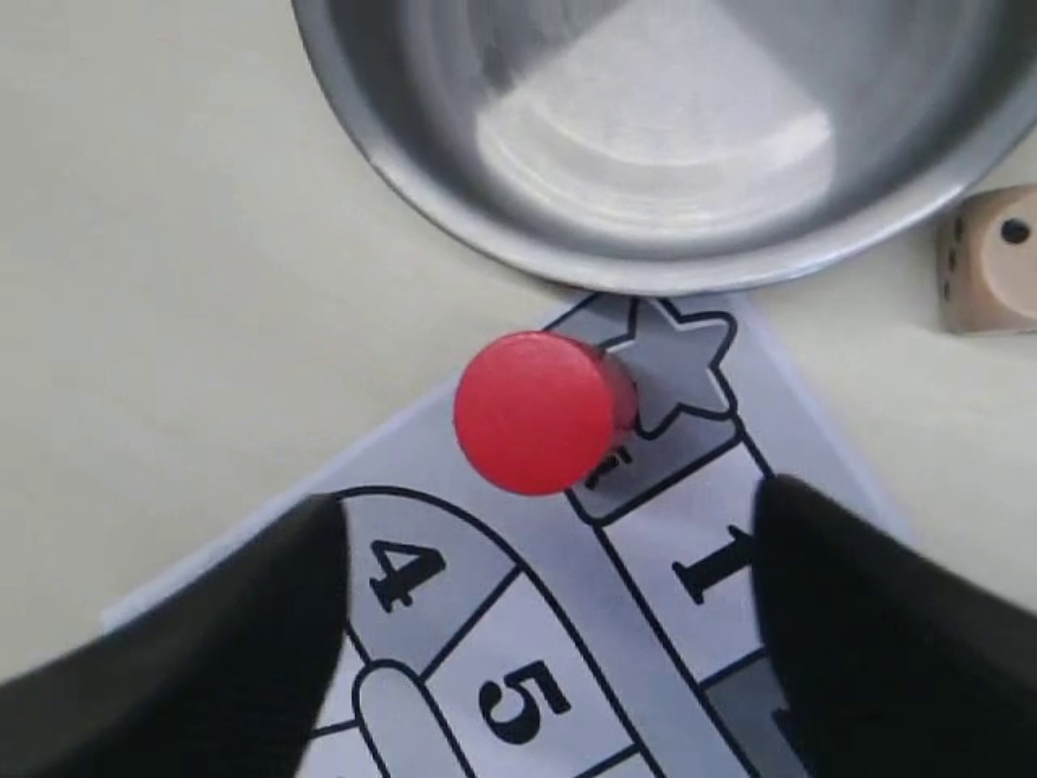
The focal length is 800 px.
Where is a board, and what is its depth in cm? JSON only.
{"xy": [488, 650], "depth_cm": 22.0}
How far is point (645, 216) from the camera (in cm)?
21.2
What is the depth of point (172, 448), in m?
0.243
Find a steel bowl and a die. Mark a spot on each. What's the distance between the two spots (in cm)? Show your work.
Steel bowl: at (648, 261), depth ≈ 17.2 cm
Die: at (992, 261), depth ≈ 16.7 cm
Difference across the image ≈ 7.0 cm
Depth difference = 17.2 − 16.7 = 0.5 cm
Total distance = √(difference across the image² + depth difference²) = √(7.0² + 0.5²) = 7.0 cm
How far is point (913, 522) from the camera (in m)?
0.196
